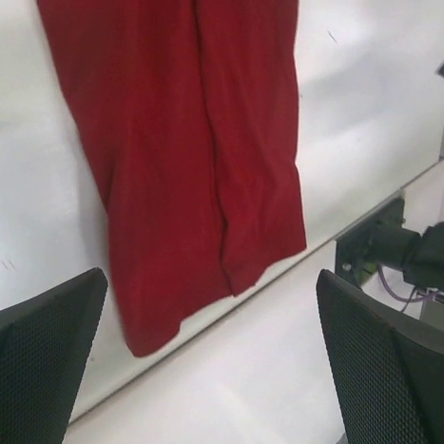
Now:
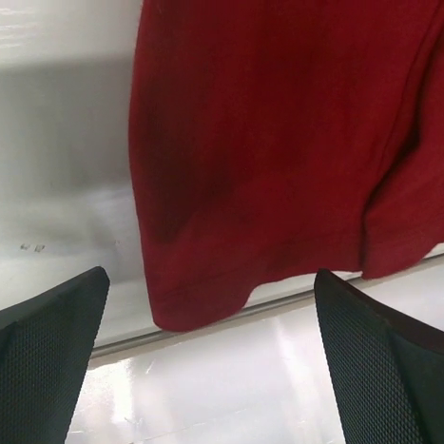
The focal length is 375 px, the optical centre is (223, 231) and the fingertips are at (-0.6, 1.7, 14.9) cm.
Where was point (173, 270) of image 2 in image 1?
[135, 315]
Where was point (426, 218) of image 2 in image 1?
[252, 255]
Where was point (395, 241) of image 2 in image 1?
[241, 271]
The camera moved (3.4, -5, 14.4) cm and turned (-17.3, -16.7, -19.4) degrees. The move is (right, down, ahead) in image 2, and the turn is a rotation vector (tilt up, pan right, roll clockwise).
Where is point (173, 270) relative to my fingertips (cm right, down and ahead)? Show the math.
Match in image 1: (135, 315)
Lens distortion: small
Corrected for the turn = (135, 315) rotated by (17.3, 16.7, 19.4) degrees = (242, 187)
Shift in y = 187 - 270 = -83 px
Pixels from centre = 187 - 231 = -44 px
Depth = (focal length × move down - pixels from centre × move ahead) / shift = (375 × (-5) - (-44) × 14.4) / (-83) = (-1875 - (-633.6)) / (-83) = -1241.4 / (-83) = 15.0 cm
Right of the camera = (x - centre x) × depth / focal length = (173 - 223) × 15.0 / 375 = -2.0 cm
Down from the camera = (y - centre y) × depth / focal length = (270 - 231) × 15.0 / 375 = 1.6 cm
From the fingertips = (right, down, depth) - fingertips = (-2.0, 1.6, 15.0) - (-0.6, 1.7, 14.9) = (-1.4, -0.1, 0.1) cm
If I closed now, would that point be between the fingertips? yes
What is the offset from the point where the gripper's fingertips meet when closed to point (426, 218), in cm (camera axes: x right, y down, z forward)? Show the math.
Match in image 1: (252, 255)
Lens distortion: small
Corrected for the turn = (252, 255) rotated by (17.3, 16.7, 19.4) degrees = (378, 168)
Shift in y = 168 - 218 = -50 px
Pixels from centre = 168 - 231 = -63 px
Depth = (focal length × move down - pixels from centre × move ahead) / shift = (375 × (-5) - (-63) × 14.4) / (-50) = (-1875 - (-907.2)) / (-50) = -967.8 / (-50) = 19.4 cm
Right of the camera = (x - centre x) × depth / focal length = (426 - 223) × 19.4 / 375 = 10.5 cm
Down from the camera = (y - centre y) × depth / focal length = (218 - 231) × 19.4 / 375 = -0.7 cm
From the fingertips = (right, down, depth) - fingertips = (10.5, -0.7, 19.4) - (-0.6, 1.7, 14.9) = (11.1, -2.4, 4.5) cm
If I closed now, would that point be between the fingertips? no
